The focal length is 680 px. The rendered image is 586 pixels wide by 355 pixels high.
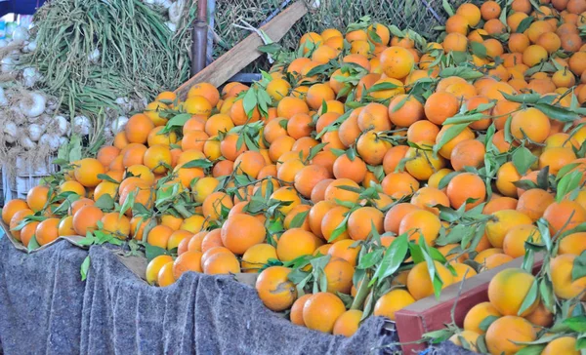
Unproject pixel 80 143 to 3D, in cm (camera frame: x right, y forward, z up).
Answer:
(-85, 270, 13)

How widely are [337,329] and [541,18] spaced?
196cm

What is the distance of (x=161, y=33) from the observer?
9.57 feet

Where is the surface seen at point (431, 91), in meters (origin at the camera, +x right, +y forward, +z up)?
(0.39, 1.90, 0.24)

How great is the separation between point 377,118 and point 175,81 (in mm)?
1337

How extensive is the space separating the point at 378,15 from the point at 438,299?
204 centimetres

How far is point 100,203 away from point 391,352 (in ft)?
4.50

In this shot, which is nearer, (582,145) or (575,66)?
(582,145)

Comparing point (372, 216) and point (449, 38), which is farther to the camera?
point (449, 38)

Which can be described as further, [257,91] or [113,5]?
[113,5]

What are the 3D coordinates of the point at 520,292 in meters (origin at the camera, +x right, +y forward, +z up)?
(0.35, 1.04, -0.18)

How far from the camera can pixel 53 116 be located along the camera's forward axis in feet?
8.99

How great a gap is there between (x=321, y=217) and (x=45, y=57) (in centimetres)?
172

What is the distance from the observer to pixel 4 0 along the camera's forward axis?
4098 mm

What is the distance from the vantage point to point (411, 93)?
1.89 m

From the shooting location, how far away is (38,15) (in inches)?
115

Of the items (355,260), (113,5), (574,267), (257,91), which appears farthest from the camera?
(113,5)

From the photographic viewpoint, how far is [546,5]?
2842mm

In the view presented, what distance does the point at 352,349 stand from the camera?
1.18 m

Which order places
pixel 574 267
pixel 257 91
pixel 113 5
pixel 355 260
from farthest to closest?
1. pixel 113 5
2. pixel 257 91
3. pixel 355 260
4. pixel 574 267

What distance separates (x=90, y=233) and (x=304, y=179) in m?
0.70

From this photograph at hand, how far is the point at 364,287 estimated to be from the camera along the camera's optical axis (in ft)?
4.34

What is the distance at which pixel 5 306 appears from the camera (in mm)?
2395
